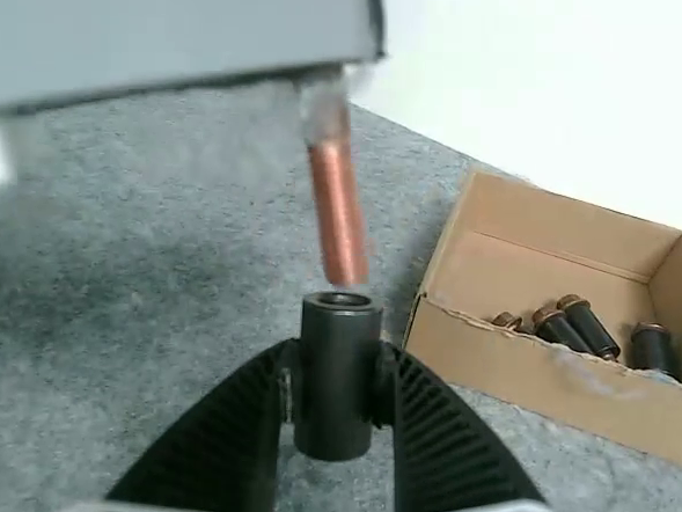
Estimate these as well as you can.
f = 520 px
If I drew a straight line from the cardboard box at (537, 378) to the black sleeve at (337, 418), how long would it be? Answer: Looks like 6.4 inches.
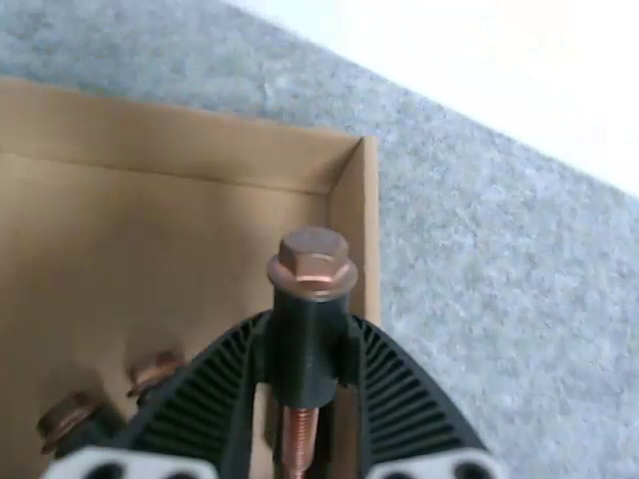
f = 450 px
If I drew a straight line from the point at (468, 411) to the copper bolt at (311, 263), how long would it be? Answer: Looks like 5.0 inches.
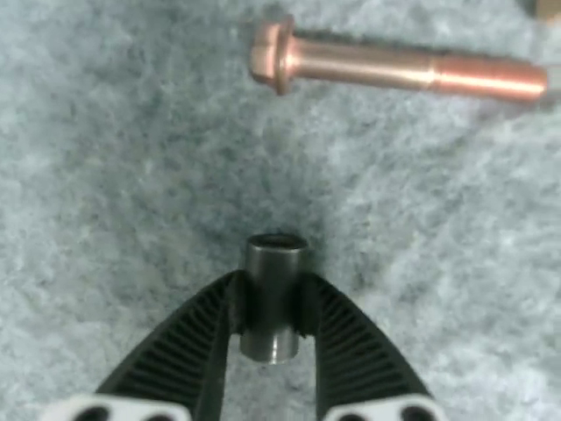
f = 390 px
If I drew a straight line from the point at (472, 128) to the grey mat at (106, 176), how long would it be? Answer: Looks like 4.3 inches.
